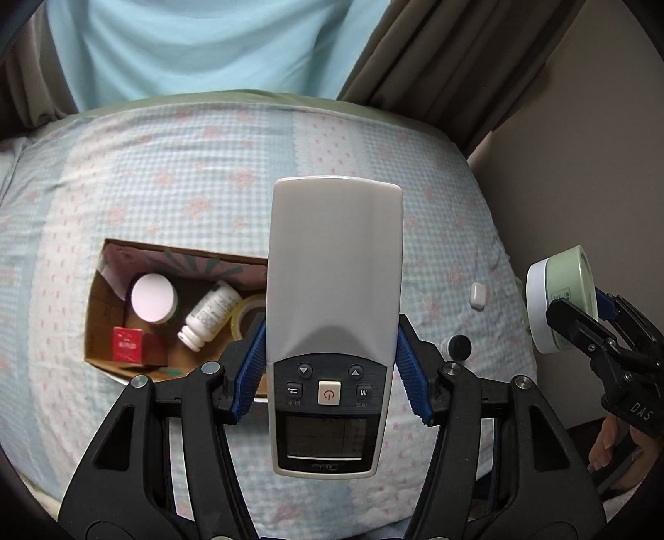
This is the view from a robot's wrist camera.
Is it the case that the white-lidded tub @ <151, 297> is closer to the camera than the small white case @ <477, 295>? Format: JSON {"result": true}
How distant is the surface at <377, 102> from the red packet @ <126, 342>, in meters? Format: JSON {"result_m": 0.907}
distance from camera to the white pill bottle @ <209, 313>, in meters? Format: JSON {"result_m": 0.313}
Depth of the tape roll @ <241, 313> from the viewer, in meters? Format: JSON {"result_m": 0.335}
Order the red packet @ <126, 342> and the remote control @ <333, 266> by distance to the camera: which is closest? Format: JSON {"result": "remote control"}
depth from camera for the surface at <518, 389>
Use meters. Format: JSON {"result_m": 0.059}
